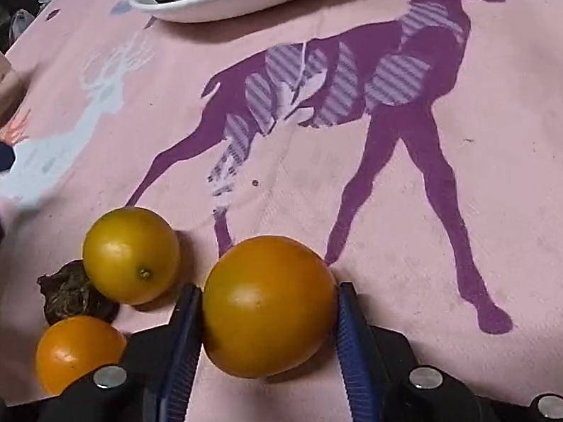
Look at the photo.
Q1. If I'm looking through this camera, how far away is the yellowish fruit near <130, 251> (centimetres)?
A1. 14.4 cm

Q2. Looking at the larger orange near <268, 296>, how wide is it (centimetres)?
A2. 3.5 cm

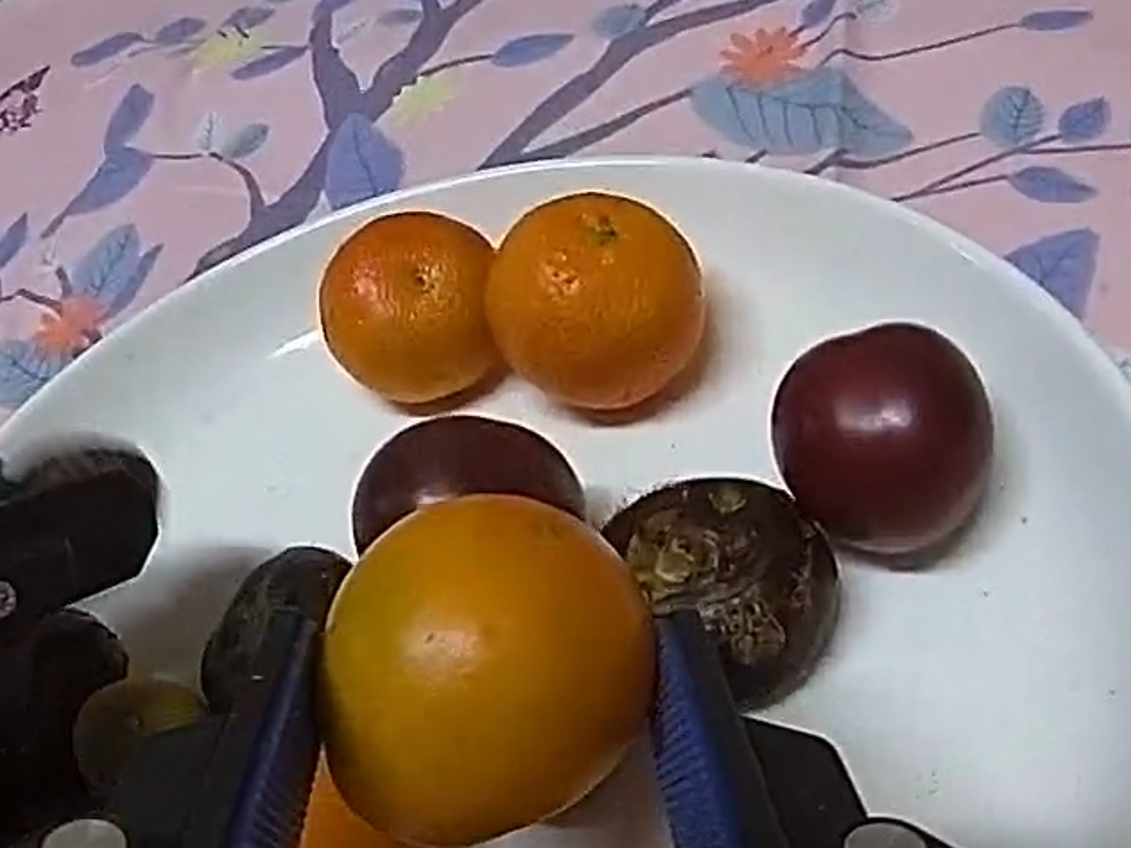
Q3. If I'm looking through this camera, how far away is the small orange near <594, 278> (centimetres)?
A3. 21.7 cm

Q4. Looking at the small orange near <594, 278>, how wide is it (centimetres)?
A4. 4.5 cm

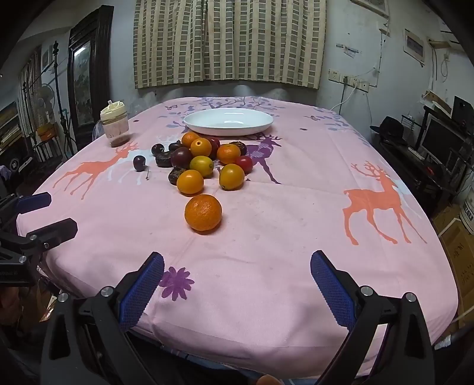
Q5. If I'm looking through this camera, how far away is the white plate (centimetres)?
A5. 52.6 cm

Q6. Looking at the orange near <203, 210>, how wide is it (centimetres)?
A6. 4.3 cm

